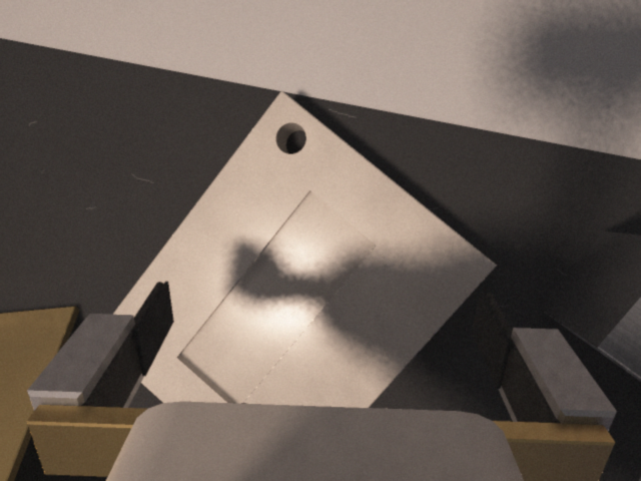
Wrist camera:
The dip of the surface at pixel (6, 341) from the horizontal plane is 42 degrees.
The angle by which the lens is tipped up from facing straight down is 9 degrees.
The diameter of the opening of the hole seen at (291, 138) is 0.014 metres.
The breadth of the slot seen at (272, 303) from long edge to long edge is 0.039 metres.
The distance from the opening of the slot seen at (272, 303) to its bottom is 0.005 metres.
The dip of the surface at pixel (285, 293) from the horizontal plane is 0 degrees.
